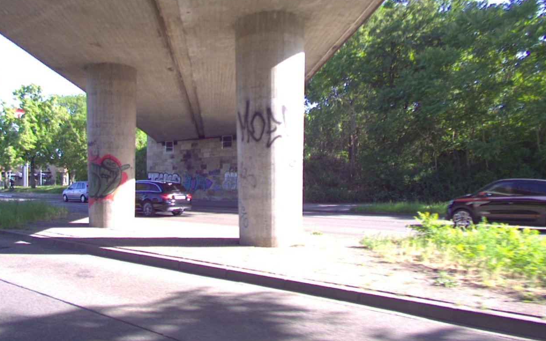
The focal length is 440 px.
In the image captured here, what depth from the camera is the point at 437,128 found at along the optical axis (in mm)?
26495

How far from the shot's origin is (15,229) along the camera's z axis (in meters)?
11.1

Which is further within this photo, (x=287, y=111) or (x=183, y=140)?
(x=183, y=140)

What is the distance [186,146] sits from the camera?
107 feet

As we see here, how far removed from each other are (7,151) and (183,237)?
47.9m

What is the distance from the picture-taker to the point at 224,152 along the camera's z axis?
30.5 m

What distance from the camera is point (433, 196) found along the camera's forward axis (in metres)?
25.7

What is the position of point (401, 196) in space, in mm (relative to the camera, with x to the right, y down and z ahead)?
(7276, 1443, 26400)

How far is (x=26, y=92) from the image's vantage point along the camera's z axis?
172 ft

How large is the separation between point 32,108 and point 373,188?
43386 mm

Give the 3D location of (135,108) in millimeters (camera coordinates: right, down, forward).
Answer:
(-3852, -1694, 11929)

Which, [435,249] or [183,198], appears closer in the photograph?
[435,249]

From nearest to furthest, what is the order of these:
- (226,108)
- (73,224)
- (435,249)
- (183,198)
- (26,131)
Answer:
(435,249), (73,224), (183,198), (226,108), (26,131)

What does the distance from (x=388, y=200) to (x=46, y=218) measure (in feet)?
63.6

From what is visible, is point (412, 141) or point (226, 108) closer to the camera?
point (226, 108)

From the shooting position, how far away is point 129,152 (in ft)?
37.9

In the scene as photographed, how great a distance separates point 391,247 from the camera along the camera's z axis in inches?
316

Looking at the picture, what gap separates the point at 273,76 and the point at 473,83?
57.0 ft

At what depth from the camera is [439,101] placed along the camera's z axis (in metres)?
23.9

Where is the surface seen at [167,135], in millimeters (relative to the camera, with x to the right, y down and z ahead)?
(-7059, -2314, 28868)

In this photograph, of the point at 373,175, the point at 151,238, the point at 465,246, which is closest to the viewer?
the point at 465,246

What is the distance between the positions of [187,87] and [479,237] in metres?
10.7

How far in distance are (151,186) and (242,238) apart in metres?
9.22
